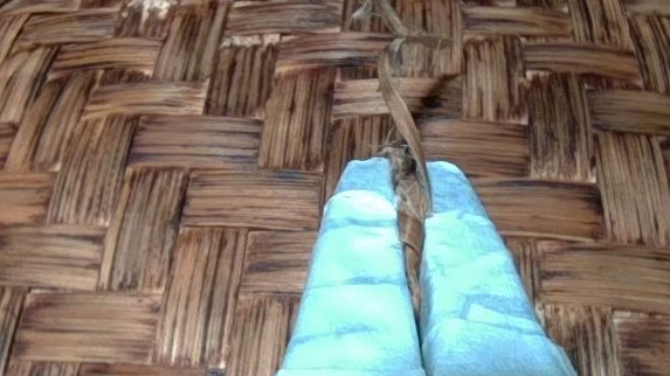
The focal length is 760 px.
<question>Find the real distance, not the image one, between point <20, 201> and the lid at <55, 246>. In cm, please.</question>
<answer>1.3 centimetres.</answer>
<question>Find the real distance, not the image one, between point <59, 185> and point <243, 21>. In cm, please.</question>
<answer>5.5 centimetres.</answer>
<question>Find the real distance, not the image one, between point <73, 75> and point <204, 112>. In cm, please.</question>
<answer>3.3 centimetres.</answer>
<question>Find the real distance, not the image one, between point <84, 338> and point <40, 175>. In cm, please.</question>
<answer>3.6 centimetres.</answer>
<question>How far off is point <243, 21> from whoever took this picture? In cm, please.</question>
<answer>17.2 centimetres.</answer>
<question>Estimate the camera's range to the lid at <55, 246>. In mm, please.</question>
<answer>143 millimetres.</answer>
